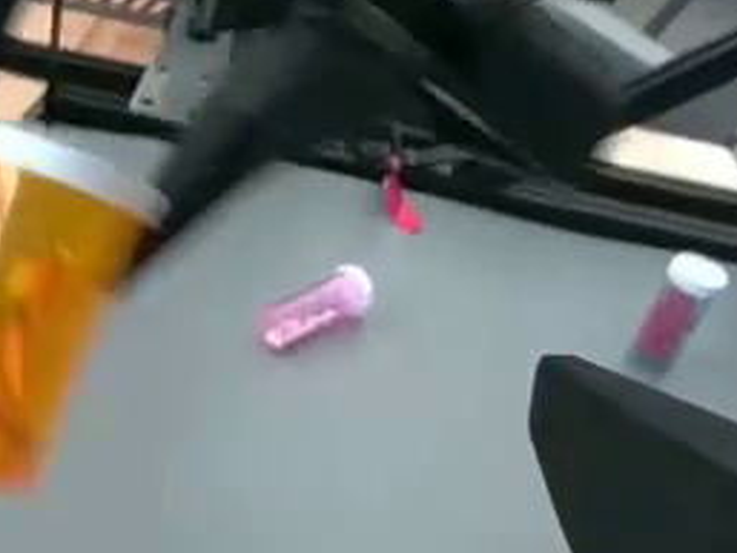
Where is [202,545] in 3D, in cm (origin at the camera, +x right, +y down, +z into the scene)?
(-6.4, 10.4, 35.8)

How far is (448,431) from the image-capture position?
0.446 m

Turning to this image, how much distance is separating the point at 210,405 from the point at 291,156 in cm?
24.2

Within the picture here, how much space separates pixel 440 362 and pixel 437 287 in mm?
62

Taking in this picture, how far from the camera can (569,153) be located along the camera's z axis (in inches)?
8.05

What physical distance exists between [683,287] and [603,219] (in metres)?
0.121

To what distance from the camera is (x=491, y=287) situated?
0.547m

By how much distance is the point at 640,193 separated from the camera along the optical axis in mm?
651

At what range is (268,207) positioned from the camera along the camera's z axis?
55.3cm

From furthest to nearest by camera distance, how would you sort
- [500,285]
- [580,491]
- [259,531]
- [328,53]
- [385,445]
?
[500,285], [385,445], [259,531], [328,53], [580,491]

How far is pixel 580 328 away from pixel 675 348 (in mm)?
46

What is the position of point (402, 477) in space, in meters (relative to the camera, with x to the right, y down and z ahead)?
(0.013, 0.086, 0.417)

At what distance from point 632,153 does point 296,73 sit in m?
0.582

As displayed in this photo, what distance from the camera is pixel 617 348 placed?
1.745 ft

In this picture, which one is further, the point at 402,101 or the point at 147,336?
the point at 147,336

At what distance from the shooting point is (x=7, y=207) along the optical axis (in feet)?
0.538

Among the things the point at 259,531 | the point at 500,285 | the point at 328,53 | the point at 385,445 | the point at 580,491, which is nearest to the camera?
the point at 580,491

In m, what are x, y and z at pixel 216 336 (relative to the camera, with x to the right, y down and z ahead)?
(-0.075, 0.030, 0.453)

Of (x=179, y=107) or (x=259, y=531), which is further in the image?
(x=179, y=107)

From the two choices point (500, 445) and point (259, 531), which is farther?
point (500, 445)

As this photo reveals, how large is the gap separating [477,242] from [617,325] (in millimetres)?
90

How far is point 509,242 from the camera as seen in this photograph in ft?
1.927

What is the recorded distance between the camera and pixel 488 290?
0.544 metres
